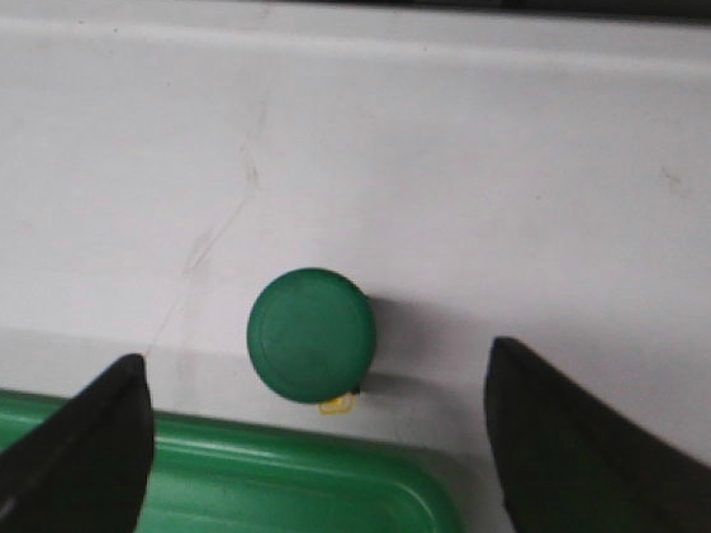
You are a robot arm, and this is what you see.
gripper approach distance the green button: 6.5 cm
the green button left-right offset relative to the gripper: left by 0.4 cm
